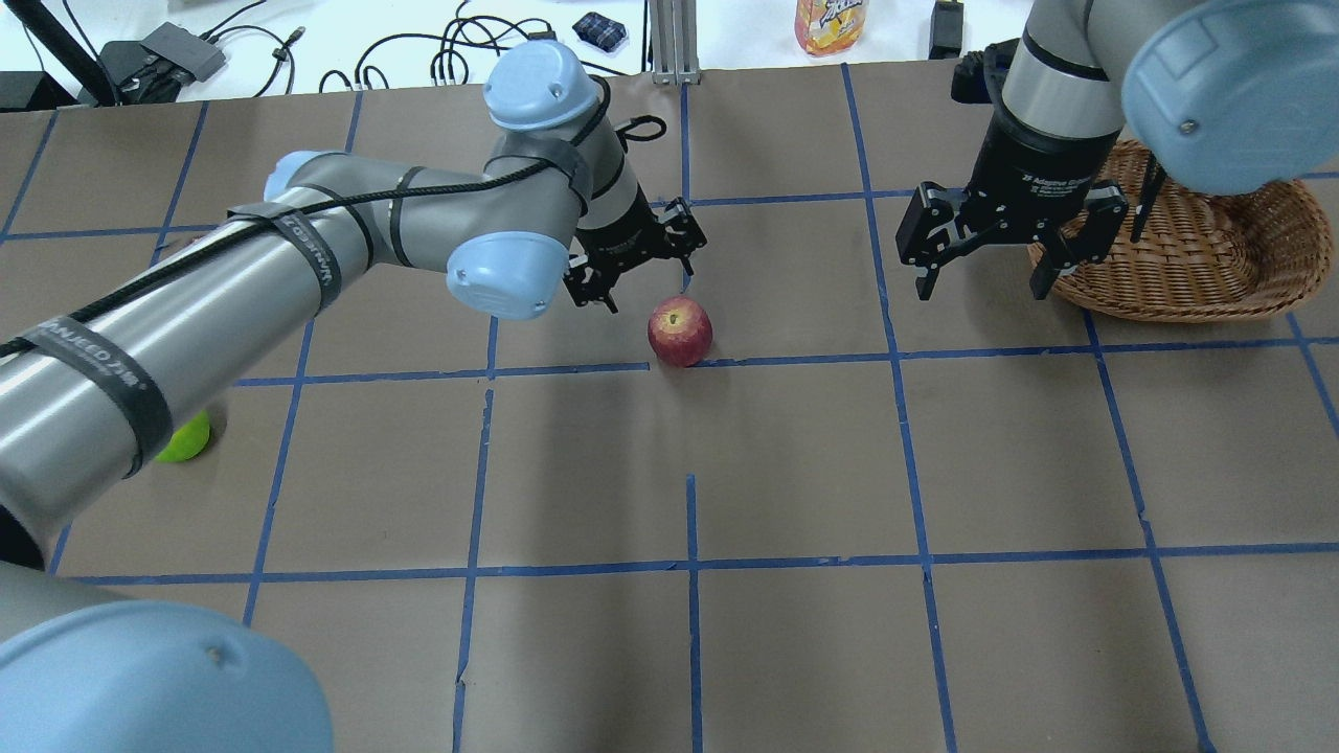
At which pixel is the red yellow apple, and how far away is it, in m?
(680, 327), 0.840 m
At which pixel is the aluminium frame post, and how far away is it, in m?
(674, 23), 0.974 m
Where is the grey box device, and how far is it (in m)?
(199, 58), 1.229 m
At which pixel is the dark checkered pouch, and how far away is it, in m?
(605, 33), 1.210 m
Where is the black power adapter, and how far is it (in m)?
(947, 18), 1.171 m
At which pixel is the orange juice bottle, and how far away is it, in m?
(822, 27), 1.145 m
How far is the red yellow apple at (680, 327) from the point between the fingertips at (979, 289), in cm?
34.4
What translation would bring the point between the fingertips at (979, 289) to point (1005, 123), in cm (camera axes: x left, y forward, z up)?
3.8, -12.9, 9.0
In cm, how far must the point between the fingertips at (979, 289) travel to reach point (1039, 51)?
21.9
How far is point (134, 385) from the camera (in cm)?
34.7
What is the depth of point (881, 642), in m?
0.743
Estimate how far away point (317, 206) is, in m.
0.473
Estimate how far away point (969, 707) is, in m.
0.715
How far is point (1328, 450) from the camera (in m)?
0.802
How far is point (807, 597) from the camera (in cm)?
76.6
